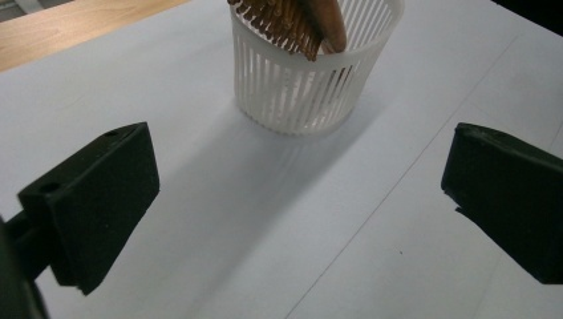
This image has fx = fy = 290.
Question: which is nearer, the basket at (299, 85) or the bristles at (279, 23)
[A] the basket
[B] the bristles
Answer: B

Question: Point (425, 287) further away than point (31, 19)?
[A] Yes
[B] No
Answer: B

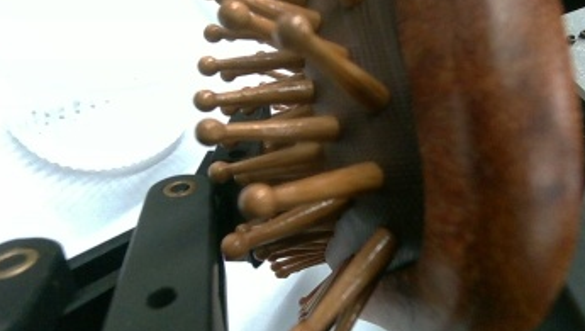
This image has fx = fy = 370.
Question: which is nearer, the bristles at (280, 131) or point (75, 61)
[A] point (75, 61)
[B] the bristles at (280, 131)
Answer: B

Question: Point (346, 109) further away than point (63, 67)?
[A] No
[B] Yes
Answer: A

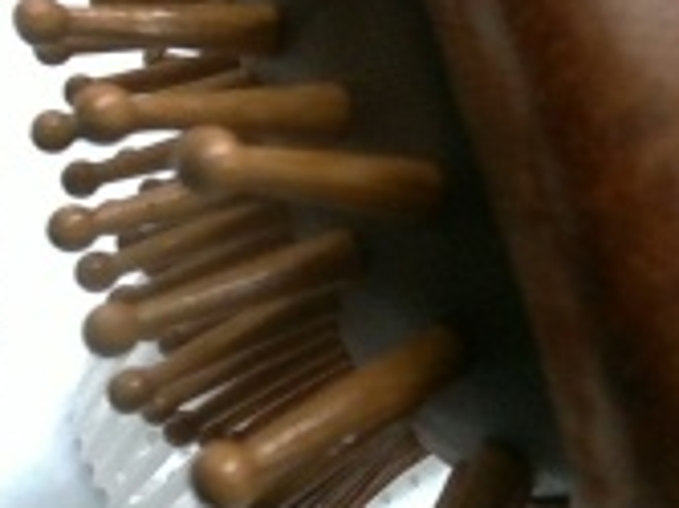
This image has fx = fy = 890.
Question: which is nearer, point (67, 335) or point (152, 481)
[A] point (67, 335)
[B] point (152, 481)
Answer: B

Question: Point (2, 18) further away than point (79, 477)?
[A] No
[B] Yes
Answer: B

